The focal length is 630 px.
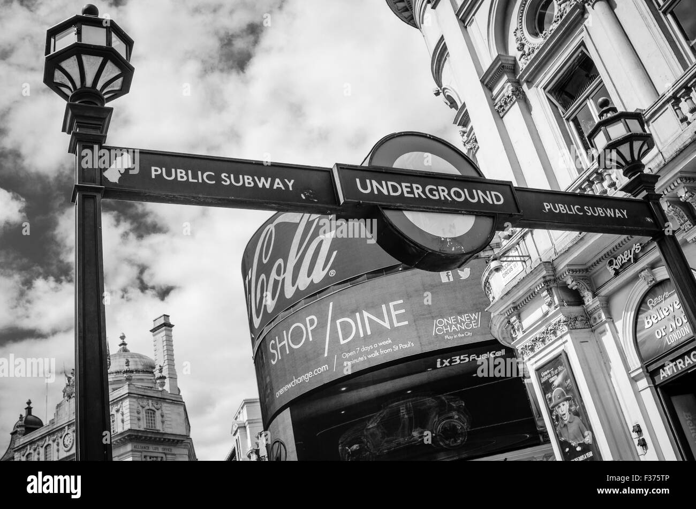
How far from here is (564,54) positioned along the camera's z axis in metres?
14.0

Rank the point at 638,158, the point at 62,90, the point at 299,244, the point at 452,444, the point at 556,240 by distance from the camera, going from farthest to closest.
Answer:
the point at 299,244 > the point at 452,444 > the point at 556,240 > the point at 638,158 > the point at 62,90

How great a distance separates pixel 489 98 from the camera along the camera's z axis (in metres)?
16.2

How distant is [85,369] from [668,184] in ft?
31.9

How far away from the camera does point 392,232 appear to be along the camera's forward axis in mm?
4430

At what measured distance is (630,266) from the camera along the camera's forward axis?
11898 mm

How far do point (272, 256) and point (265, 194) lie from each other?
3124 centimetres

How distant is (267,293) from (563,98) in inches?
915

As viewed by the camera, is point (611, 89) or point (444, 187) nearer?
point (444, 187)

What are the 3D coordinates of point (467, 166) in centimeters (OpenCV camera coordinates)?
(98, -72, 518)

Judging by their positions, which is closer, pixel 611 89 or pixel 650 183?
pixel 650 183

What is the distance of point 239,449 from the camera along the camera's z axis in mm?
70562

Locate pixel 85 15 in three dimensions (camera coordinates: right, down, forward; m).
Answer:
(-1.74, -1.59, 4.20)

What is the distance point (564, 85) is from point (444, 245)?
11.6 m

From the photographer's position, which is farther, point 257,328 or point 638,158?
point 257,328

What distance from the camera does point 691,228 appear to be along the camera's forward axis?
10.3 metres

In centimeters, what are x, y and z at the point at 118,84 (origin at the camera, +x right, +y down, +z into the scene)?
(-154, -114, 423)

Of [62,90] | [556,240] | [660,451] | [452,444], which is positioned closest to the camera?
[62,90]

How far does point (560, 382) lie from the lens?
13094mm

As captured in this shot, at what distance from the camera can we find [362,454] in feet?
95.0

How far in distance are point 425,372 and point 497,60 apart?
1707 centimetres

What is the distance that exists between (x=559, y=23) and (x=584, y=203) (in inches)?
380
